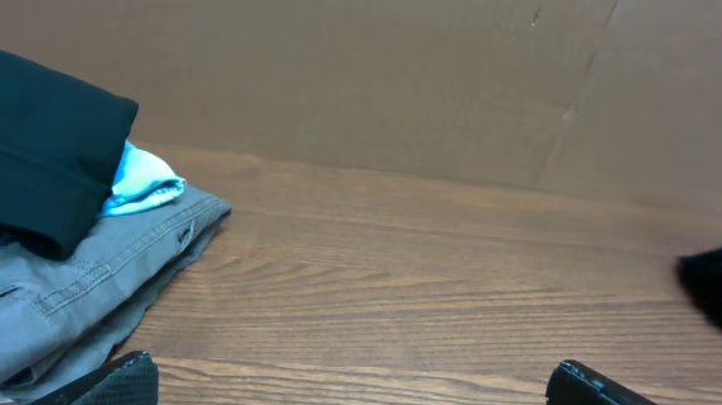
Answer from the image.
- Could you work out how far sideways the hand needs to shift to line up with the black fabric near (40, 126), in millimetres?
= left: 219
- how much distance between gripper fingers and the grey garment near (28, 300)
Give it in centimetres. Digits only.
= 21.0
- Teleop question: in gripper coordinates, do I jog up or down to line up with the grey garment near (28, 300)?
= down
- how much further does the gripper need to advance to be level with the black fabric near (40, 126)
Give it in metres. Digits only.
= 0.214
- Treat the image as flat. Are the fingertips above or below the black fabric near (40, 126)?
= below
